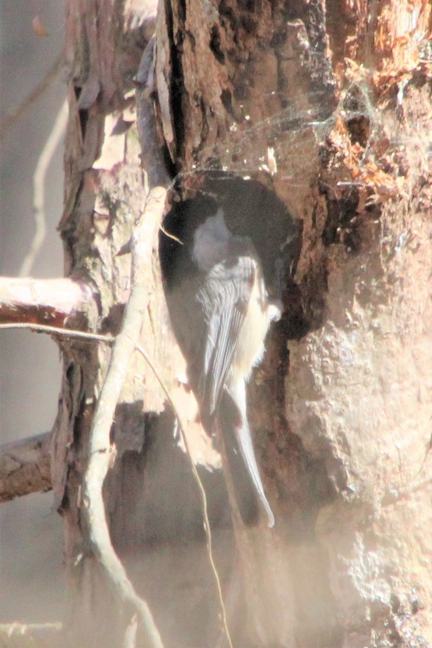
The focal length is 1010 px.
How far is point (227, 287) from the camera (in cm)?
36.2
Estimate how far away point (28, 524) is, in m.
0.517
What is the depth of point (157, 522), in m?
0.360
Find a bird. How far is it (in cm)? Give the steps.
Pixel: (218, 320)
Edges: (197, 195), (270, 525)
Size in the image = √((270 − 197)² + (525 − 195)²) = 338 px
True size ≈ 12.0 cm
Depth = focal length × true size / size in the image = 1010 × 12.0 / 338 = 35.9 cm
